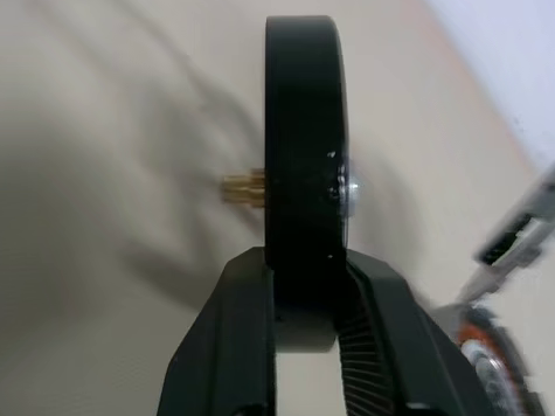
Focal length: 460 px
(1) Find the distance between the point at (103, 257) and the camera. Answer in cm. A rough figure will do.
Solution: The point at (103, 257) sits about 11 centimeters away.
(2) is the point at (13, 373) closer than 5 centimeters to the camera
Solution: No
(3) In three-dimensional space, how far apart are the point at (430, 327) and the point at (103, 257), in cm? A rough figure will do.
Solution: My estimate is 8 centimeters.
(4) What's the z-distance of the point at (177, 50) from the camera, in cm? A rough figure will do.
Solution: Depth: 17 centimeters.
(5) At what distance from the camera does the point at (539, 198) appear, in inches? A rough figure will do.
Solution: Close to 6 inches.
